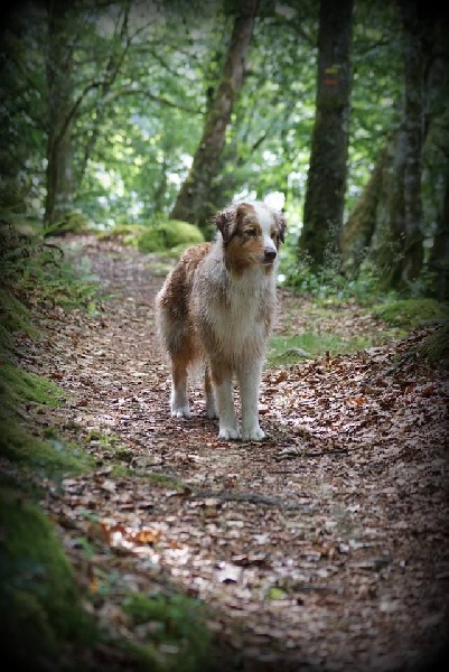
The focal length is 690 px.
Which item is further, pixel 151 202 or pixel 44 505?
pixel 151 202

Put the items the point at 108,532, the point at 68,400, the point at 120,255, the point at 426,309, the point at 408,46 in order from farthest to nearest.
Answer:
the point at 120,255
the point at 408,46
the point at 426,309
the point at 68,400
the point at 108,532

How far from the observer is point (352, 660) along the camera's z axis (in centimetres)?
324

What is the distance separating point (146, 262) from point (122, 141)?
11172mm

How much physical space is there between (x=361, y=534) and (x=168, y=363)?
3.83 meters

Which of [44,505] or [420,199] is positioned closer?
[44,505]

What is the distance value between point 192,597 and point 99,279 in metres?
10.6

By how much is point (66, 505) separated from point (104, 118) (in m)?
22.8

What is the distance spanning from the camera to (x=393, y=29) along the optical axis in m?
15.4

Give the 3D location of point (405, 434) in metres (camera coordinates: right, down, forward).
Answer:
(1.63, 0.88, 6.18)

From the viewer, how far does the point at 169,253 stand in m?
18.1

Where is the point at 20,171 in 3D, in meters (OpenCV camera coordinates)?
(-5.83, -4.69, 19.64)

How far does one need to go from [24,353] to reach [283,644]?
530 cm

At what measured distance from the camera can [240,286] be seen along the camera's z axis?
656 cm

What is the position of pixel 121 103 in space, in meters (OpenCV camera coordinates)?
(-3.67, -8.27, 24.47)

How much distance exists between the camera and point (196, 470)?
545 cm

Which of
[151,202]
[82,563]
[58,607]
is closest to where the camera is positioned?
[58,607]

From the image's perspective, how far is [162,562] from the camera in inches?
152

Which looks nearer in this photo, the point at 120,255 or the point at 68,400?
the point at 68,400

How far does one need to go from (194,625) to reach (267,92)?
866 inches

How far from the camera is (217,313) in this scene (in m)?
6.73

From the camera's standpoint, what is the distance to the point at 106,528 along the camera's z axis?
13.3 ft

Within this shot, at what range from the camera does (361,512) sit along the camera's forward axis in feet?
15.9
